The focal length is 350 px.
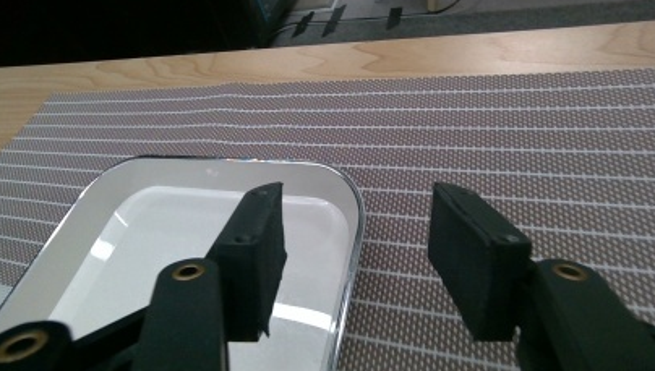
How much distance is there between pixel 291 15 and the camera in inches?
57.95

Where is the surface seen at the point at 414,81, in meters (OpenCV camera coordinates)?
(0.048, -0.057, 0.196)

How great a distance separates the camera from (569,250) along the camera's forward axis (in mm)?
125

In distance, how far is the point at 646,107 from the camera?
150 mm

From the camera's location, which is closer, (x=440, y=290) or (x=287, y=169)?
(x=440, y=290)

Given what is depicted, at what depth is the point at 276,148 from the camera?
0.194m

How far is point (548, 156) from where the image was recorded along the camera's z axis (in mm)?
149

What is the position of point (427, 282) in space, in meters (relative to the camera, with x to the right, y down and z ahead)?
(0.037, 0.037, 0.132)

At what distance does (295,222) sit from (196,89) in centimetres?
14.2

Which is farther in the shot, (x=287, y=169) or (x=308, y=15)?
(x=308, y=15)

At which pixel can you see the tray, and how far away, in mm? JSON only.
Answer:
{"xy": [187, 230], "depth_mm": 175}

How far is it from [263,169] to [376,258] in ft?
0.218

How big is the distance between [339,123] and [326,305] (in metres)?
0.097

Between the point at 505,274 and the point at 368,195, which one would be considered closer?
the point at 505,274

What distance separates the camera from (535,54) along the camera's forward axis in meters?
0.184

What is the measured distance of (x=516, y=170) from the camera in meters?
0.149

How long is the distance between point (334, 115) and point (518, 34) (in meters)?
0.112

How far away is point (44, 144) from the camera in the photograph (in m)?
0.258
